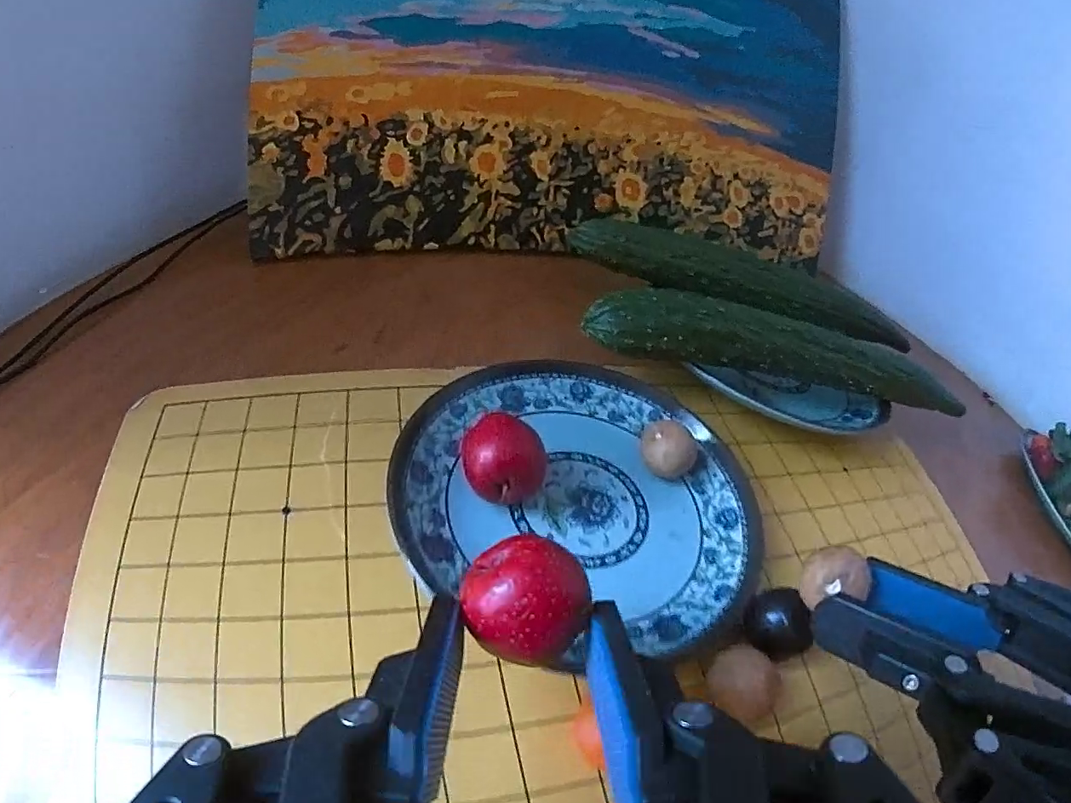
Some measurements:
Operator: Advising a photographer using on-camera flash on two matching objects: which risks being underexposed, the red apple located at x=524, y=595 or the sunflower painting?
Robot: the sunflower painting
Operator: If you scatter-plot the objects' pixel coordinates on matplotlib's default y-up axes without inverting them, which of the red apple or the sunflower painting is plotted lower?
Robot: the sunflower painting
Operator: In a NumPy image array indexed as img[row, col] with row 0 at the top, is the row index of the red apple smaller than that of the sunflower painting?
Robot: no
